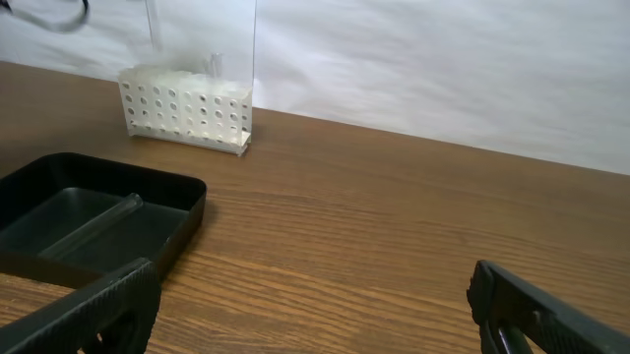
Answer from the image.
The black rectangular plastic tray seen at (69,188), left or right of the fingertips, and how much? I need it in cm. Roughly 28.5cm left.
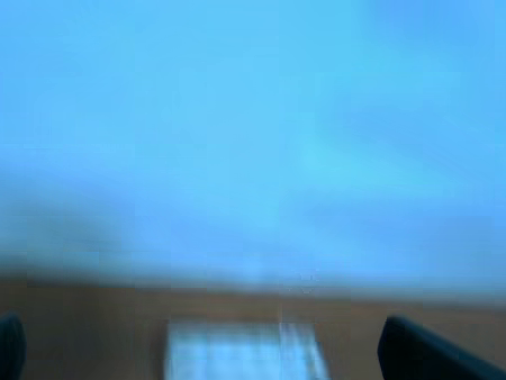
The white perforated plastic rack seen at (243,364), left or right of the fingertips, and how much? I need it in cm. Roughly 3.6cm right.
